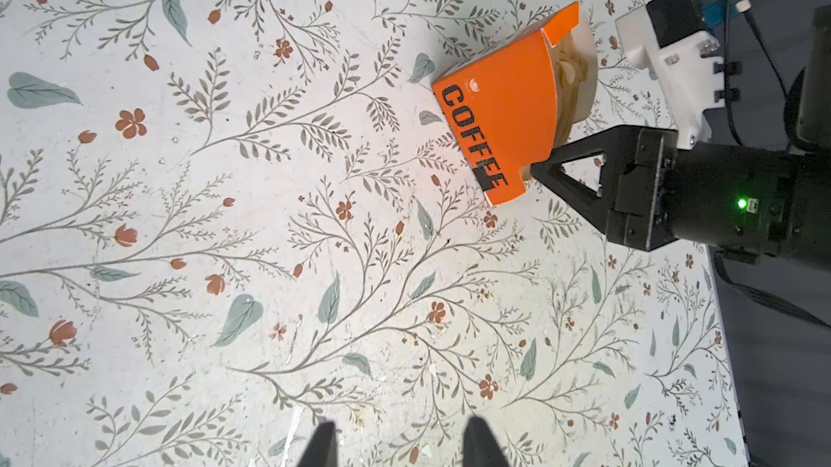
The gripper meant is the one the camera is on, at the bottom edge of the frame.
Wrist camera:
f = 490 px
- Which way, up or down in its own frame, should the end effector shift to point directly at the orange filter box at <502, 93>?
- down
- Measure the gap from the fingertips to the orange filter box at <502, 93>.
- 296 millimeters
